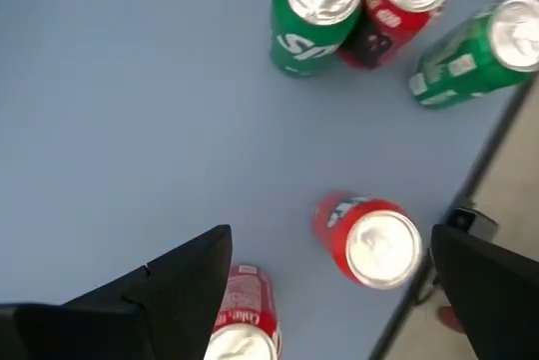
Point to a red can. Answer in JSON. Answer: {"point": [374, 240]}
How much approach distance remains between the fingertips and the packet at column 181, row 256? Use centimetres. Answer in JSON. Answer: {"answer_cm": null}
